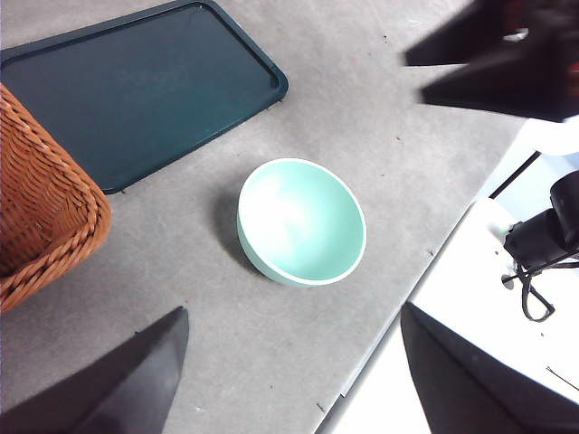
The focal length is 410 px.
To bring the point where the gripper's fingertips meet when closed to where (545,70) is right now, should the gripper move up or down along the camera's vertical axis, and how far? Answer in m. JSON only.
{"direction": "up", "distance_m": 0.088}

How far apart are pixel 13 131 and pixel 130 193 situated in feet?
0.320

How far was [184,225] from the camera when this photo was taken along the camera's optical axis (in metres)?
0.364

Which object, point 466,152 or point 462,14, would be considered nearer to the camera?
point 462,14

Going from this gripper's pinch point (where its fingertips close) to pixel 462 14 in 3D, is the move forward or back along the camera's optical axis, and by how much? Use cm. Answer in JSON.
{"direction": "forward", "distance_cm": 9.5}

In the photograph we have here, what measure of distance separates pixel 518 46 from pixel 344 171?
307mm

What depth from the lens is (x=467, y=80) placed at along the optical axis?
0.584 ft

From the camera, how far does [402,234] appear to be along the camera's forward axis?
0.467 m

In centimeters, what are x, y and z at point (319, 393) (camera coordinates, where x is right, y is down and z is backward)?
(2.0, 14.9, -34.7)

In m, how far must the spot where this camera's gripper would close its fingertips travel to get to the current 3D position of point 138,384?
0.049

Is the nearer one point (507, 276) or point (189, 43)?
point (189, 43)

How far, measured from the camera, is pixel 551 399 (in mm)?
73

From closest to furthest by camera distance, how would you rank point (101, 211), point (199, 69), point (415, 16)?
point (101, 211)
point (199, 69)
point (415, 16)

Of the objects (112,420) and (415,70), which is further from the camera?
(415,70)

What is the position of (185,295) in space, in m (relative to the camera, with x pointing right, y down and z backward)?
(-0.091, 0.064, -0.338)

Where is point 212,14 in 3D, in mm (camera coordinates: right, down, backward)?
(-101, -243, -495)

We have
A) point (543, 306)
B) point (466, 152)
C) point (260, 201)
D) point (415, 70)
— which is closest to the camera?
point (260, 201)

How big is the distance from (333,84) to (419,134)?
136 millimetres

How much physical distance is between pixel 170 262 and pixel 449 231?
0.330m

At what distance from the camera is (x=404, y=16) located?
686 mm

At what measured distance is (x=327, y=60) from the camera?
552 millimetres

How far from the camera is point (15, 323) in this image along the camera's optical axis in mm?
283

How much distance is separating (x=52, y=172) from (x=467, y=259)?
0.431 metres

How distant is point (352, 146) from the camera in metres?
0.499

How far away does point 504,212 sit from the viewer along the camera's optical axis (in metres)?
0.558

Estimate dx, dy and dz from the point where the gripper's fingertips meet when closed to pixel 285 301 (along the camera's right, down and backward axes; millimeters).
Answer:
(-11, 47, -249)

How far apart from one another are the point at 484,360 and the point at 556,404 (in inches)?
0.66
